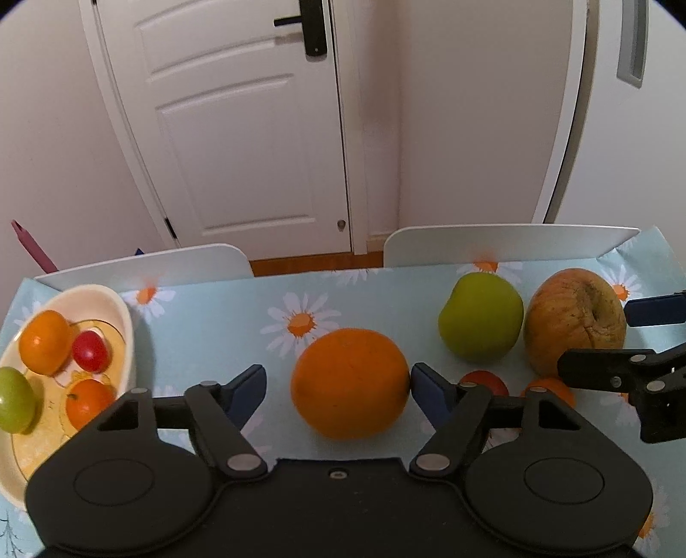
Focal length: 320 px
If a robot used the green fruit seen at column 479, row 320's position as its estimate of where the small red fruit seen at column 89, row 351 is, which way would that estimate be off in the image, right or left? Right
If you stood in front of the camera looking at it, would the green fruit seen at column 479, row 320 be on your right? No
